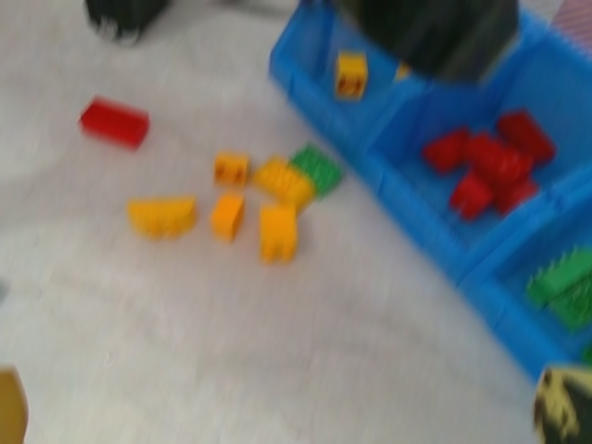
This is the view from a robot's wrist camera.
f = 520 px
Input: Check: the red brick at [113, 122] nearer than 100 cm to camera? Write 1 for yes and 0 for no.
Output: 1
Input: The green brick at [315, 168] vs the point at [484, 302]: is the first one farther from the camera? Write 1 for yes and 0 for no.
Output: 1
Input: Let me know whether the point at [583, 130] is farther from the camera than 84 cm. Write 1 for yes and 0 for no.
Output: 0
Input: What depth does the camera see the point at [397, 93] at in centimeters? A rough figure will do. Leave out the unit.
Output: 45
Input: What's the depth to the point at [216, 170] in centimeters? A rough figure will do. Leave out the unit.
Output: 50
